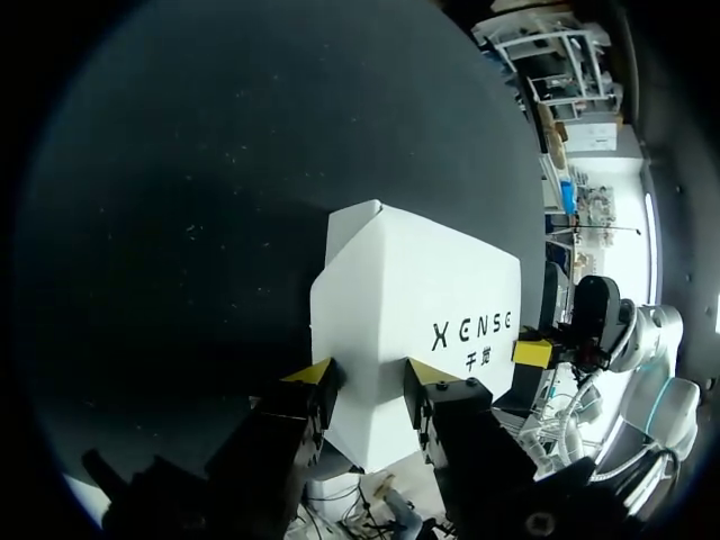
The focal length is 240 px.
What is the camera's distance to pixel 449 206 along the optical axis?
0.655 ft

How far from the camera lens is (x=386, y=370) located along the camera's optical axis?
10.7cm

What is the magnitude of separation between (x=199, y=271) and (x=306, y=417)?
0.249 feet

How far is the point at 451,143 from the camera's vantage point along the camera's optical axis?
0.202m

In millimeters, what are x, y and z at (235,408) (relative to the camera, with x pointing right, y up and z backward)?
(-70, -68, -95)

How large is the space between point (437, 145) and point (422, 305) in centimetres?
15.4

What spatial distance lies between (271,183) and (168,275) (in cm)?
6.6

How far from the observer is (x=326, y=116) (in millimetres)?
118

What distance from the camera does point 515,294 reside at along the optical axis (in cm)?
21.8

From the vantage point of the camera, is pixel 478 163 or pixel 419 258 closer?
pixel 419 258

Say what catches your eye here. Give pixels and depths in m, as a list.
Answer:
- box (416, 304): 0.117 m

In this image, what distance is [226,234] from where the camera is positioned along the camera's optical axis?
0.092m

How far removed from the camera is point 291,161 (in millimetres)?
109

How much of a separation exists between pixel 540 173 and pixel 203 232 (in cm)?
79.9

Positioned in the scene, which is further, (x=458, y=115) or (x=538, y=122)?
(x=538, y=122)

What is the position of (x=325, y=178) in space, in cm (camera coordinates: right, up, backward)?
(-2.5, 5.6, -12.3)

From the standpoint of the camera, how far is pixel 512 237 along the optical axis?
31.9 cm

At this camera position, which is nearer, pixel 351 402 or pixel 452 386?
pixel 452 386
